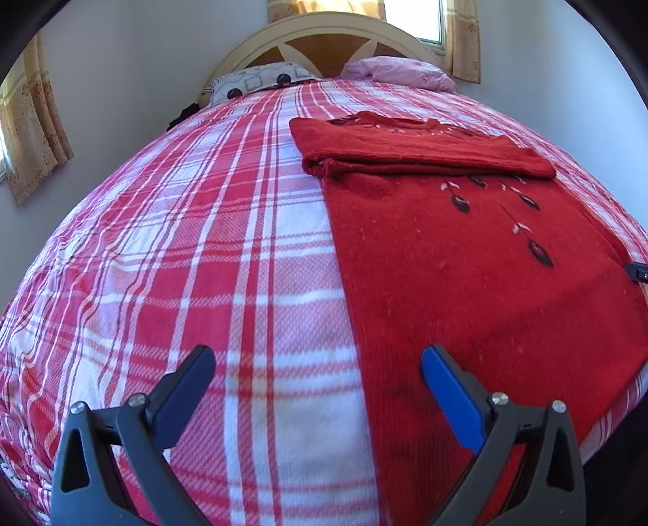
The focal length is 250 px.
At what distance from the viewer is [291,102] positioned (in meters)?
0.648

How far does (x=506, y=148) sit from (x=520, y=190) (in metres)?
0.150

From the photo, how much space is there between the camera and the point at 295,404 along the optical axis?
104mm

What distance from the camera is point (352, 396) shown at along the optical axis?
104mm

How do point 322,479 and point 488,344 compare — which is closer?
point 322,479

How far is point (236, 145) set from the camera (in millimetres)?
361

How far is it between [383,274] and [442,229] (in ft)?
0.227

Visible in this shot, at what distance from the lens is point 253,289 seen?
0.494ft

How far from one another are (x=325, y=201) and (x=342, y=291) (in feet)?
0.326

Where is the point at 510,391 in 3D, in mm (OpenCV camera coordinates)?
(97, 58, 86)

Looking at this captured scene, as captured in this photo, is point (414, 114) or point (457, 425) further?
point (414, 114)

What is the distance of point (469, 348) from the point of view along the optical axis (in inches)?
4.16

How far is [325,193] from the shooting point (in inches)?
8.33

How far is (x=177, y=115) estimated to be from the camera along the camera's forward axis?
1.406 m

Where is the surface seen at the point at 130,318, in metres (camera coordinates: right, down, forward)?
(-0.134, 0.030, 0.139)

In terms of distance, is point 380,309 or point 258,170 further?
point 258,170

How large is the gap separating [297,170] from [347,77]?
147.8cm

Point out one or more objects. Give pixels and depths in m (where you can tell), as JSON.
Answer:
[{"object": "pink pillow", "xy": [400, 70], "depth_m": 0.921}, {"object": "patterned pillow", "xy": [259, 81], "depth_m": 0.973}, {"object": "cream headboard", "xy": [324, 28]}, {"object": "red knitted sweater", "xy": [465, 259], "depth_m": 0.145}]
